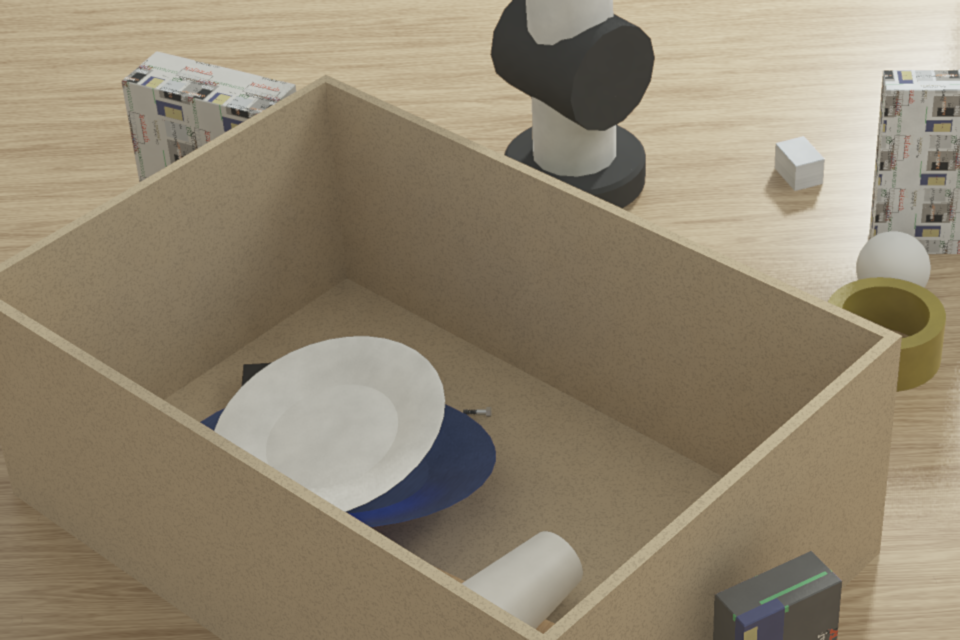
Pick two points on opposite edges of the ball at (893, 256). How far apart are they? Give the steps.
True size ≈ 6.3 cm
Endpoints: (859, 253), (929, 261)
Size in the image = √((929 - 859)² + (261 - 253)²) = 70 px
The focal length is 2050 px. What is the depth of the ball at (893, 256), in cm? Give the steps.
Depth = focal length · true size / size in the image = 2050 · 6.3 / 70 = 184.5 cm
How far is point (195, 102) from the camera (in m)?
1.83
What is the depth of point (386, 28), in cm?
232.7
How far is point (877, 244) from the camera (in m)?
1.85
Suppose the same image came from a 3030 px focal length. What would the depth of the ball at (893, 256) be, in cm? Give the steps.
Depth = focal length · true size / size in the image = 3030 · 6.3 / 70 = 272.7 cm
